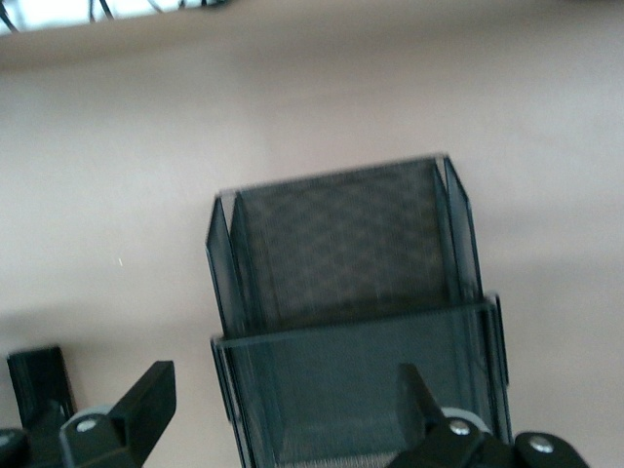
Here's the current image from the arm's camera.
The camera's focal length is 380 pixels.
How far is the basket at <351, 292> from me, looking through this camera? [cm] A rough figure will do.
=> approx. 47 centimeters
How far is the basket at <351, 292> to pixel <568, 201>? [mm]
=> approx. 280 millimeters
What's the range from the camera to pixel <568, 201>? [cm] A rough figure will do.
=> approx. 44 centimeters
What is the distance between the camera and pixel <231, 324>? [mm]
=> approx. 373 millimeters
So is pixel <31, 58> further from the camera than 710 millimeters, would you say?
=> no
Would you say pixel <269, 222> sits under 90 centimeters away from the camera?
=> yes
